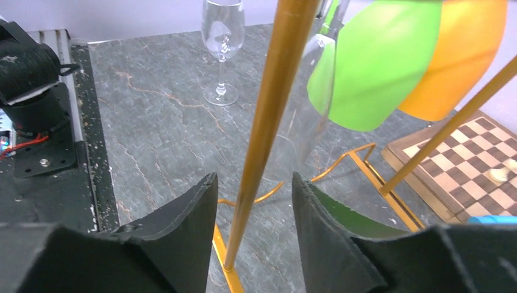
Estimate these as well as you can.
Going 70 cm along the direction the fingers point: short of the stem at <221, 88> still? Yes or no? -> no
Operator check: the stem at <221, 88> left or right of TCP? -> left
